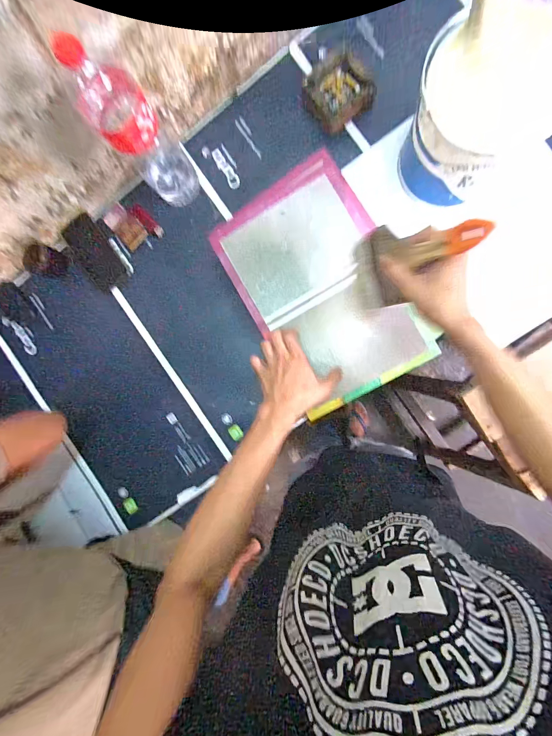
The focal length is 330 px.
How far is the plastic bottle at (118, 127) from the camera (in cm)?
53.3
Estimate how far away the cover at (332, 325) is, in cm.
56.3
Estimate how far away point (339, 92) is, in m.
0.597
